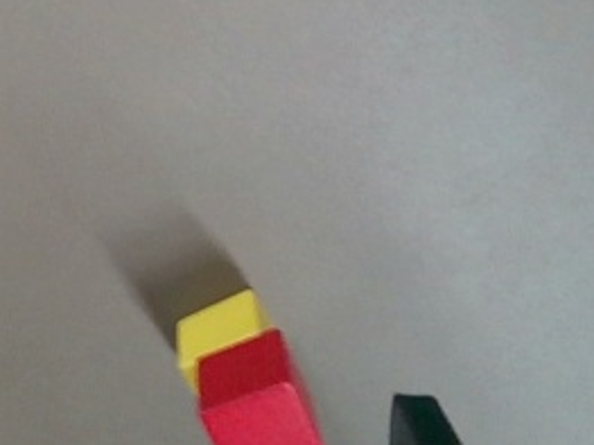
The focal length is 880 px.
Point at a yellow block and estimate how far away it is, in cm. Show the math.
Position in the image: (238, 319)
Edges: (179, 363), (256, 296)
Size in the image = √((256 − 179)² + (363 − 296)²) = 102 px
True size ≈ 5.9 cm
Distance = focal length × true size ÷ size in the image = 880 × 5.9 ÷ 102 = 50.9 cm
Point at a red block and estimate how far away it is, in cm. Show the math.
Position in the image: (258, 416)
Edges: (207, 426), (304, 390)
Size in the image = √((304 − 207)² + (426 − 390)²) = 103 px
True size ≈ 5.2 cm
Distance = focal length × true size ÷ size in the image = 880 × 5.2 ÷ 103 = 44.4 cm
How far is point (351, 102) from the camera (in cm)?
48.7
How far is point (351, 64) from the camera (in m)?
0.481
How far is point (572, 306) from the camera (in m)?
0.524
